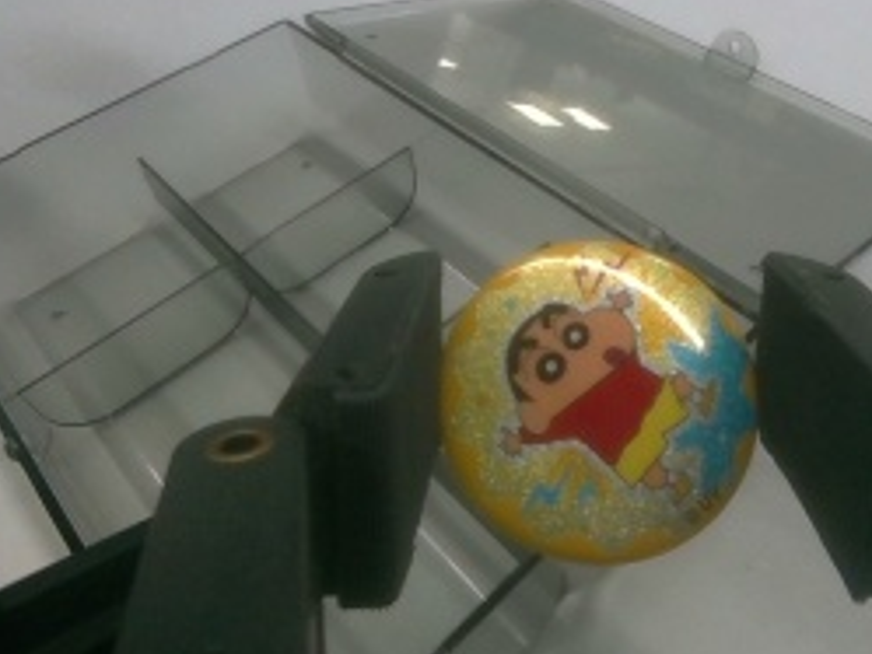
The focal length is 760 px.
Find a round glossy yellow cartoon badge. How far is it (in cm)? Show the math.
Location: (600, 417)
Edges: (598, 243), (598, 561)
Span in the image = 561 - 243 = 318 px
True span ≈ 3.7 cm
Depth = focal length * true span / span in the image = 760 * 3.7 / 318 = 8.8 cm
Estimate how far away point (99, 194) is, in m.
0.23
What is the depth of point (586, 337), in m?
0.09
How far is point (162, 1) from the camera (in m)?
0.35
